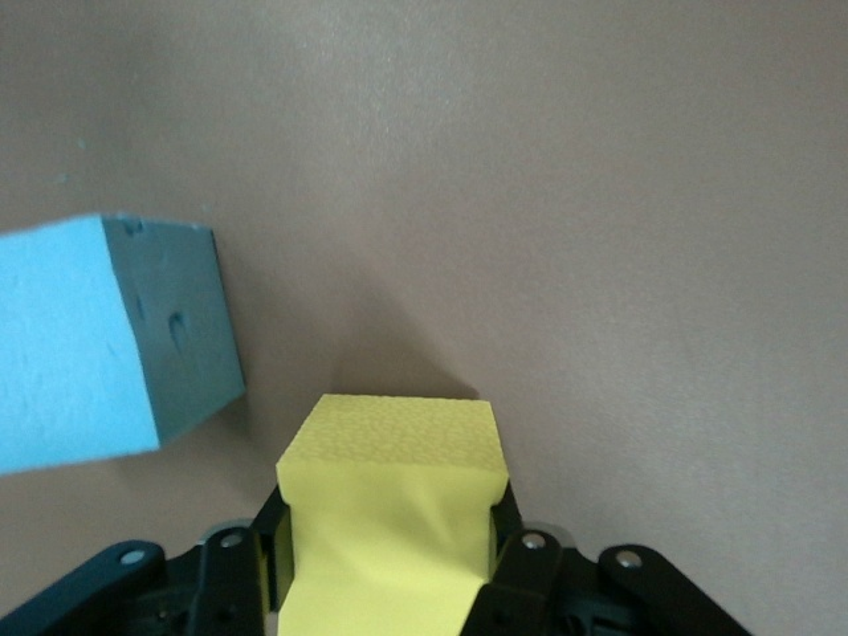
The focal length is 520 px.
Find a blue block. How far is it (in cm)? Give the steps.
Position in the image: (119, 358)
Opposite edges: (89, 217), (125, 454)
Apparent span = √((125 - 89)² + (454 - 217)²) = 240 px
Actual span ≈ 6.0 cm
Distance = focal length · actual span / apparent span = 520 · 6.0 / 240 = 13.0 cm
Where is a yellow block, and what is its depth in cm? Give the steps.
Position in the image: (392, 482)
Opposite edges: (292, 515), (489, 515)
Apparent span = 489 - 292 = 197 px
Actual span ≈ 5.0 cm
Distance = focal length · actual span / apparent span = 520 · 5.0 / 197 = 13.2 cm
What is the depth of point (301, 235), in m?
0.18
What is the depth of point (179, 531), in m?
0.20
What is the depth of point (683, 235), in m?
0.18
